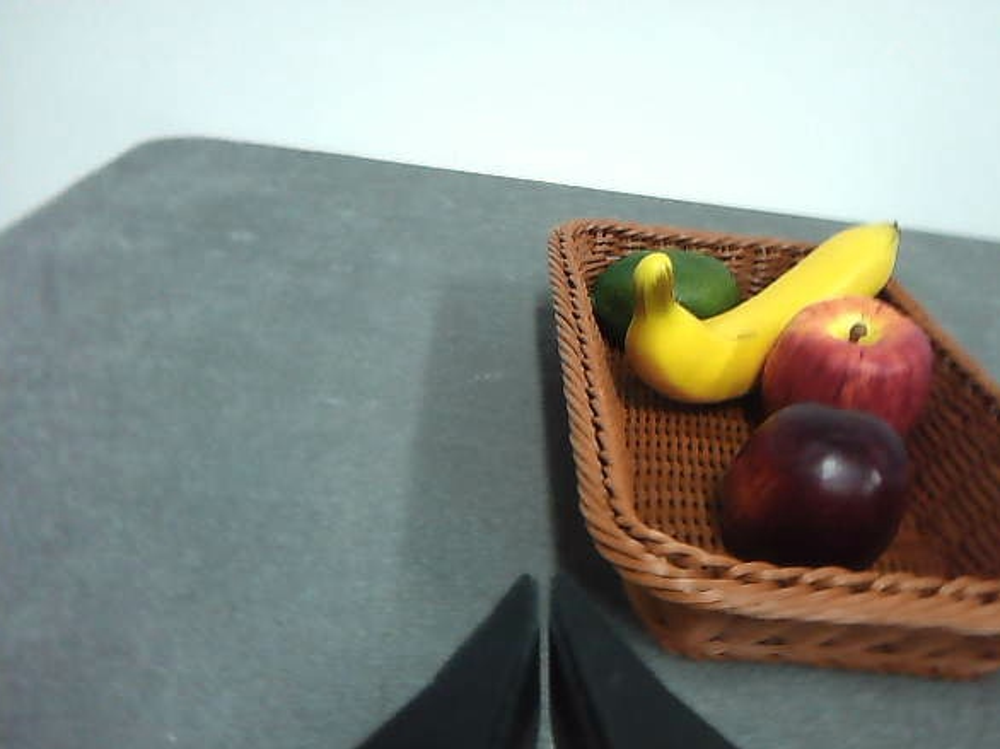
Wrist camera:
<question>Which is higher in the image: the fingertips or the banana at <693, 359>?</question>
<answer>The banana at <693, 359></answer>
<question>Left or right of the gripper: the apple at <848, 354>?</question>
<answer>Right</answer>
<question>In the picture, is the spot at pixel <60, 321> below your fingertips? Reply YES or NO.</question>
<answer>NO</answer>
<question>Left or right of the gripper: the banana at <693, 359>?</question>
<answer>Right</answer>
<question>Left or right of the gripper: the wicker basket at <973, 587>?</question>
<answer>Right</answer>
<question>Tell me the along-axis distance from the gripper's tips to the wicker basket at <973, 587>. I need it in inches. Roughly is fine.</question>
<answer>About 3 in</answer>
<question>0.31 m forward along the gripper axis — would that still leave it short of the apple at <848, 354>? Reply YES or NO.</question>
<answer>NO</answer>
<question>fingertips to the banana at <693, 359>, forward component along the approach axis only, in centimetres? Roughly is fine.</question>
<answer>About 23 cm</answer>
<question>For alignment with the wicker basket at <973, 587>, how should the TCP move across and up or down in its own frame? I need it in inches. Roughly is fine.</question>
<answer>Right 5 in; down 2 in</answer>
